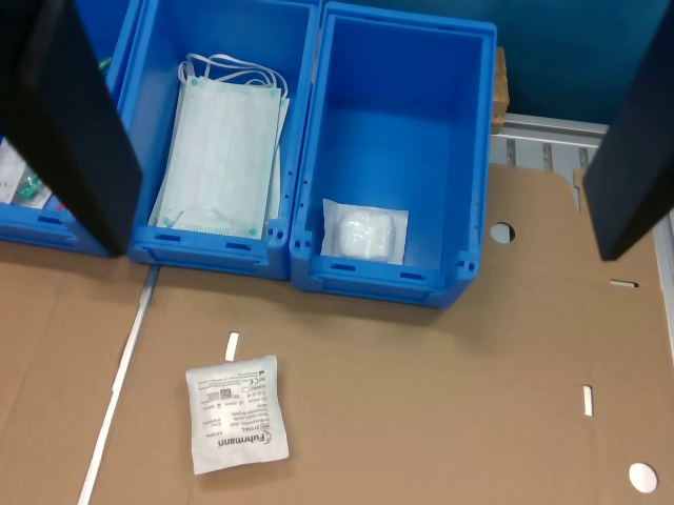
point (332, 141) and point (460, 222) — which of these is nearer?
point (460, 222)

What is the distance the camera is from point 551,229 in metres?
0.657

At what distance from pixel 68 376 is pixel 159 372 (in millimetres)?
74

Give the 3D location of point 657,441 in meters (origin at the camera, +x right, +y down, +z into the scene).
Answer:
(0.270, 0.162, 0.559)

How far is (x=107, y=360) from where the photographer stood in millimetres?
558

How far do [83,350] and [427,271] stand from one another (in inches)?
11.85

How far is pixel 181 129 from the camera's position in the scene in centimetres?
63.8

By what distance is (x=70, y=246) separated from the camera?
58.9 centimetres

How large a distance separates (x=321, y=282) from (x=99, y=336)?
0.198 meters

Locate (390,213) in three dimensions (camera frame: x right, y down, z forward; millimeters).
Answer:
(49, -37, 626)

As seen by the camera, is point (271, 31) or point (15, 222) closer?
point (15, 222)

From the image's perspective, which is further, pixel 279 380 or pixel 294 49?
pixel 294 49

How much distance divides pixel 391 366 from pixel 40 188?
372 mm

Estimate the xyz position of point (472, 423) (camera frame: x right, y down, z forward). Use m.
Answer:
(0.112, 0.147, 0.554)

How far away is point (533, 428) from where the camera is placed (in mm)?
556

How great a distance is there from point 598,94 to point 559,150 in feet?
0.499

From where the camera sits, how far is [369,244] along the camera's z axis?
594 millimetres

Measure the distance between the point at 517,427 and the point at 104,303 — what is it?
376 mm

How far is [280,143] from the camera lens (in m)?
0.654

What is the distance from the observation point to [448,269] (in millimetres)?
539

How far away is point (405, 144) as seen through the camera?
66.5 centimetres
